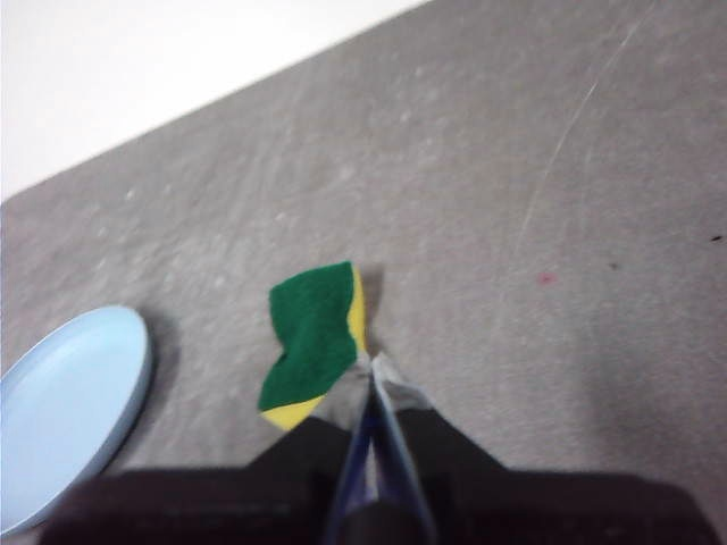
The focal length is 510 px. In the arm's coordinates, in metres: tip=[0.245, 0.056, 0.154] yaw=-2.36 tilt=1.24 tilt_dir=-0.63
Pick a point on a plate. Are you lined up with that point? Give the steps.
Plate: pixel (68, 402)
Where the gripper would land, going straight down: below the image
Error right in the image ~ -0.342 m
Error up in the image ~ 0.166 m
Image right, in the arm's axes = (cos(yaw), sin(yaw)) = (cos(-2.36), sin(-2.36)) = (-0.710, -0.704)
Image up, in the arm's axes = (-sin(yaw), cos(yaw)) = (0.704, -0.710)
Move = error right * image right + error up * image up = -0.342 * (-0.710, -0.704) + 0.166 * (0.704, -0.710) = (0.360, 0.123) m
New position = tip + move = (0.245, 0.056) + (0.360, 0.123) = (0.605, 0.179) m
Length of the move = sqrt(0.360**2 + 0.123**2) = 0.380 m
Lined up (within 0.02 m)? 0.380 >= 0.02, so no
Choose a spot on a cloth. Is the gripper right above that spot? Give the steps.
Cloth: pixel (312, 338)
Where the gripper would land, going straight down: below the image
Error right in the image ~ -0.087 m
Error up in the image ~ 0.125 m
Image right, in the arm's axes = (cos(yaw), sin(yaw)) = (cos(-2.36), sin(-2.36)) = (-0.710, -0.704)
Image up, in the arm's axes = (-sin(yaw), cos(yaw)) = (0.704, -0.710)
Move = error right * image right + error up * image up = -0.087 * (-0.710, -0.704) + 0.125 * (0.704, -0.710) = (0.150, -0.028) m
New position = tip + move = (0.245, 0.056) + (0.150, -0.028) = (0.395, 0.028) m
Length of the move = sqrt(0.150**2 + (-0.028)**2) = 0.153 m
Lined up (within 0.02 m)? 0.153 >= 0.02, so no
